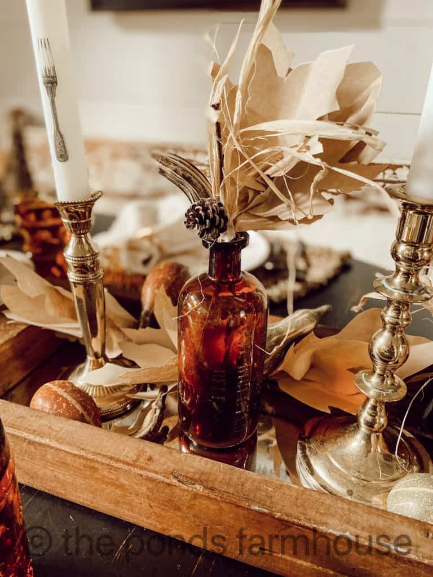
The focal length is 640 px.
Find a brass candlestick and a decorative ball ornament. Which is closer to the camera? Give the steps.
Brass candlestick: pixel (91, 306), depth: about 59.8 cm
Decorative ball ornament: pixel (66, 402), depth: about 53.7 cm
Comparison: 53.7 < 59.8
Closer: decorative ball ornament
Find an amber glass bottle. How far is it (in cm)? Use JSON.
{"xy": [221, 350], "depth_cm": 52.9}
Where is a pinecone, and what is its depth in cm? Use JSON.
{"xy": [207, 218], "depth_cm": 46.3}
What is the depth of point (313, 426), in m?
0.580
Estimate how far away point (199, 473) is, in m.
0.474
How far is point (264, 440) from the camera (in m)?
0.576
